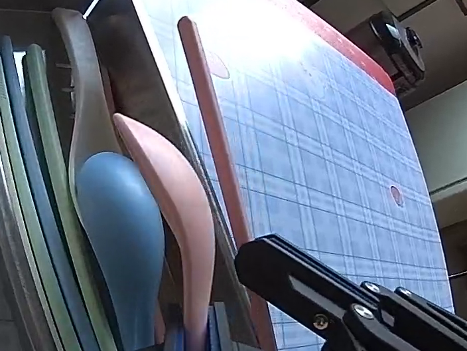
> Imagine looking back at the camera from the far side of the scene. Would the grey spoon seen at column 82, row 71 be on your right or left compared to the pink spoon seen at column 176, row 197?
right
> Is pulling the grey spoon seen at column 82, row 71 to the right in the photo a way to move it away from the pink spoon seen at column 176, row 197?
no
